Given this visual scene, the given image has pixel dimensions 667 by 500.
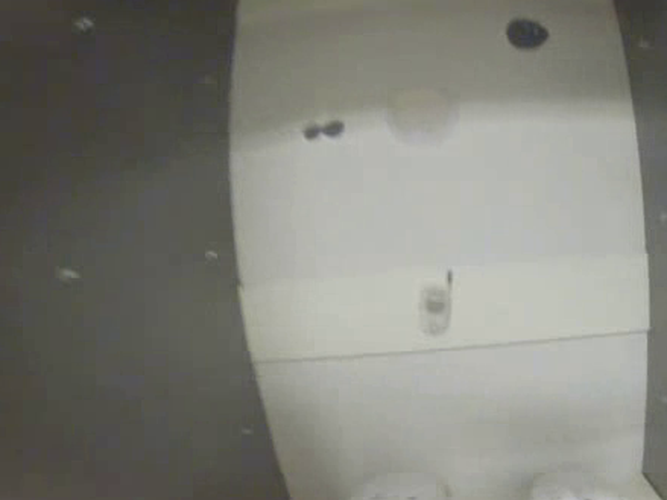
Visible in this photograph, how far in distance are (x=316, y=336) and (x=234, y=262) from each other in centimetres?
10.2

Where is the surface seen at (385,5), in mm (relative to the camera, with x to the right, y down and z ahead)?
(26, -262, 414)

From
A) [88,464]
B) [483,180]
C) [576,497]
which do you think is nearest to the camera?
[88,464]

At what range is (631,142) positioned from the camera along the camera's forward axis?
0.354 m

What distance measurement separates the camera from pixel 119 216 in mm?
282

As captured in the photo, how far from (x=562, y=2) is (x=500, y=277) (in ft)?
0.992

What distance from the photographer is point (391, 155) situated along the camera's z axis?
1.328ft

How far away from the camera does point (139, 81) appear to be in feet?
0.983

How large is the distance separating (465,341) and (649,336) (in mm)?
155

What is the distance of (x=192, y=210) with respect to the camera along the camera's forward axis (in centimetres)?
37.1

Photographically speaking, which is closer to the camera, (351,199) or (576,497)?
(576,497)

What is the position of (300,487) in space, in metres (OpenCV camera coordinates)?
(-0.046, 0.252, 0.429)

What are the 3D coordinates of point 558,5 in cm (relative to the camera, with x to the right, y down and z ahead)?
(17.6, -27.0, 37.6)

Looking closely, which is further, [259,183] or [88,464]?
[259,183]

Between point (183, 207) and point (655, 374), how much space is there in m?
0.395

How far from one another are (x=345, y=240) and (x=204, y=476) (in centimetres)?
23.3

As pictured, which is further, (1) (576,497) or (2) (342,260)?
(2) (342,260)

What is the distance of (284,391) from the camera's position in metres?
0.424

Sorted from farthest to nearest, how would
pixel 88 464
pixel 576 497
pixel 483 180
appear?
pixel 483 180, pixel 576 497, pixel 88 464

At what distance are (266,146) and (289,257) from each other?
113mm

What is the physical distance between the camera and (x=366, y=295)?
40.5cm

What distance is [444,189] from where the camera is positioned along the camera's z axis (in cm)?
39.3

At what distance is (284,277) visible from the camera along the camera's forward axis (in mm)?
422
